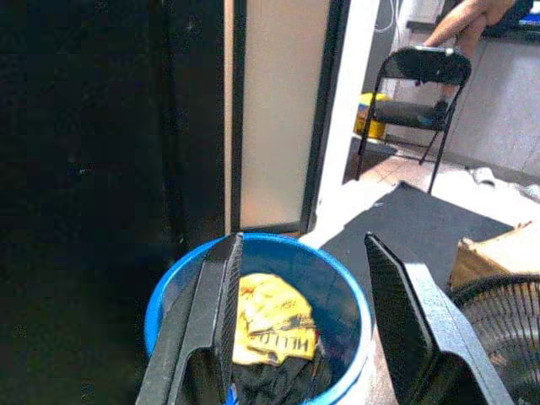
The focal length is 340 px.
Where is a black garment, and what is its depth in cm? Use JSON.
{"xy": [288, 384], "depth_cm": 50.9}
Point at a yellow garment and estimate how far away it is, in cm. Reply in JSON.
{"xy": [274, 322], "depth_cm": 57.4}
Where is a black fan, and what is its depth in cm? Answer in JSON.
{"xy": [499, 305], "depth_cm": 44.1}
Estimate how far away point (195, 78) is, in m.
0.48
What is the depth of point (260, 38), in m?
1.03
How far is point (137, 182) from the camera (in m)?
0.46
